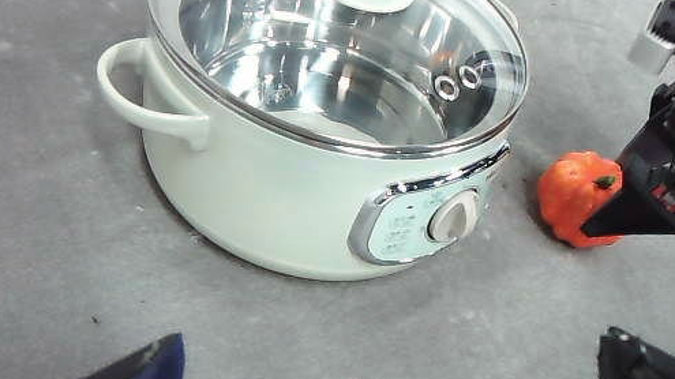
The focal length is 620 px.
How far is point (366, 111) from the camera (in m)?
0.516
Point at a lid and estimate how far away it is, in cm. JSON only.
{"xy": [382, 68], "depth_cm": 50.0}
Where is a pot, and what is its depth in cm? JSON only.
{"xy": [334, 82], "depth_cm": 50.6}
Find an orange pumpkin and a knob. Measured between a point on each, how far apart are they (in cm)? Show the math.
Orange pumpkin: pixel (582, 180), depth ≈ 48.2 cm
Knob: pixel (456, 218), depth ≈ 37.8 cm
Offset in the image plane ≈ 11.3 cm
Depth offset = 48.2 - 37.8 = 10.4 cm
Straight-line distance = √(offset in the image plane² + depth offset²) = √(11.3² + 10.4²) = 15.4 cm
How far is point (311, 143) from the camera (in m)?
0.317
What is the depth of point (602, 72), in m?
0.717
